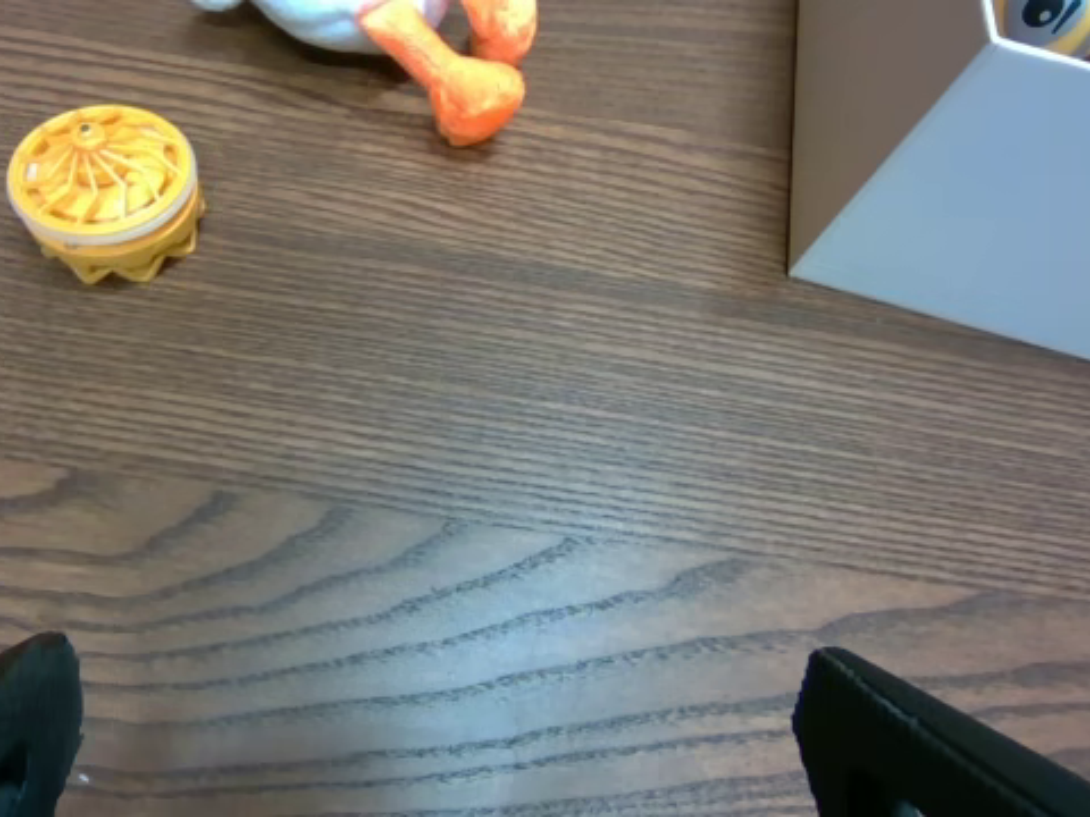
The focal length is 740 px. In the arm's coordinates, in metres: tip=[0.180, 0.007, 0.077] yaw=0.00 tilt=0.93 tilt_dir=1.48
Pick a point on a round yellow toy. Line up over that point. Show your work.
Round yellow toy: at (105, 194)
Spot straight below the gripper: (392, 721)
Error right in the picture ≈ -0.085 m
Error up in the picture ≈ 0.130 m
Picture right, in the arm's axes = (cos(yaw), sin(yaw)) = (cos(0.00), sin(0.00)) = (1.000, 0.000)
Picture up, in the arm's axes = (-sin(yaw), cos(yaw)) = (0.000, 1.000)
Move = error right × picture right + error up × picture up = -0.085 × (1.000, 0.000) + 0.130 × (0.000, 1.000) = (-0.085, 0.130) m
New position = tip + move = (0.180, 0.007) + (-0.085, 0.130) = (0.095, 0.137) m
Length of the move = √((-0.085)² + 0.130²) = 0.155 m
Lined up already (within 0.02 m)? 0.155 ≥ 0.02, so no
